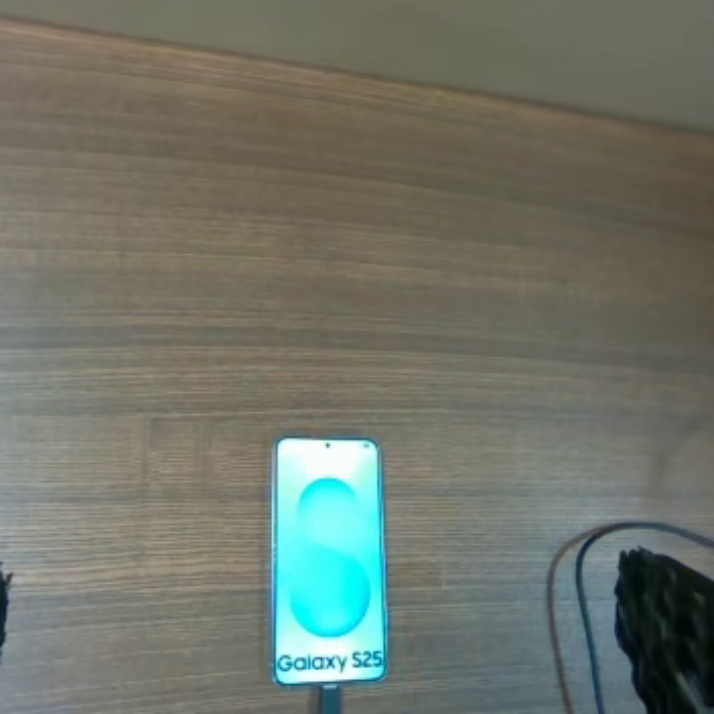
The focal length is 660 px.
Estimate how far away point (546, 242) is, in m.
0.532
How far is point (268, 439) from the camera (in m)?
0.426
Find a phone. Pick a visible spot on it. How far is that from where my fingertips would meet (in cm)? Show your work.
Where the fingertips would meet: at (317, 583), depth ~ 9.5 cm
Phone: at (329, 518), depth ~ 41.3 cm
Ahead = object depth - fingertip depth = 41.3 - 9.5 = 31.8 cm
Right of the fingertips ~ 0.5 cm
Down from the fingertips ~ 7.2 cm
Straight-line distance = sqrt(ahead**2 + right**2 + down**2) = sqrt(31.8**2 + 0.5**2 + 7.2**2) = 32.6 cm
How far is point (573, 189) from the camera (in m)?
0.554
